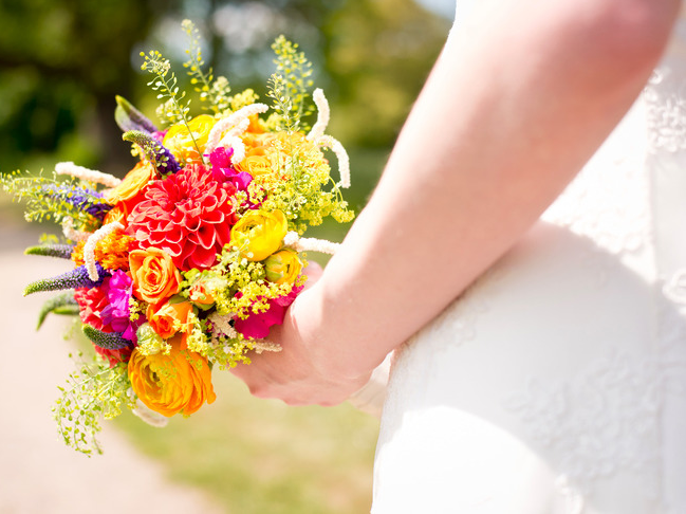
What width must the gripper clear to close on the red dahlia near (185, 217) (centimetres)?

7.1 centimetres

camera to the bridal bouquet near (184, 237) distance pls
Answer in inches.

25.2 inches

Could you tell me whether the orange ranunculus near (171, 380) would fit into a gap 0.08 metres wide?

yes

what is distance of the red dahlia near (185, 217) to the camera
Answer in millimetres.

636 millimetres

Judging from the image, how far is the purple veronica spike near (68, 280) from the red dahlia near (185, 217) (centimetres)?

9.6 centimetres

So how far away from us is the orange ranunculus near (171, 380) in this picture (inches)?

25.6 inches

